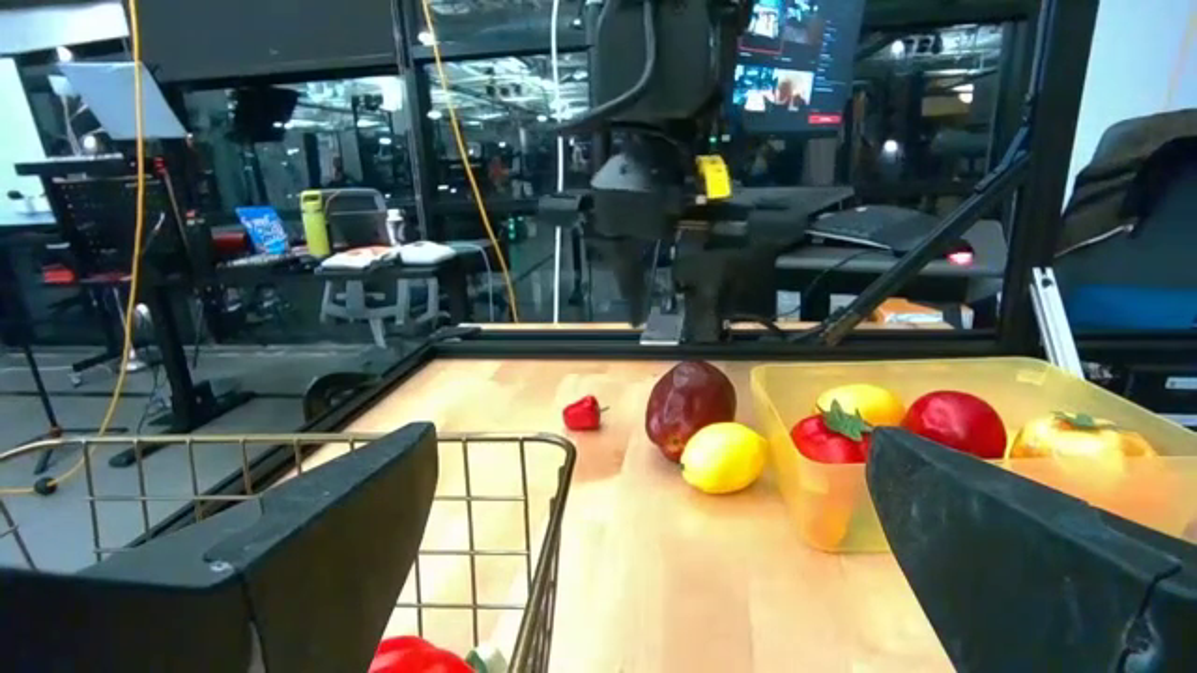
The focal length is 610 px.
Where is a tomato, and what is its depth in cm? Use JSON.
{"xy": [954, 417], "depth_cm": 41.7}
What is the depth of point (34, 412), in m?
2.682
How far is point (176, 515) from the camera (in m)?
0.438
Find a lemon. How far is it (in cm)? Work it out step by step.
Position in the image: (724, 447)
Endpoints: (681, 458), (764, 458)
Apparent span = 764 - 681 = 83 px
True span ≈ 6.1 cm
Depth = focal length · true span / apparent span = 610 · 6.1 / 83 = 44.8 cm
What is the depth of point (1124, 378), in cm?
70.2
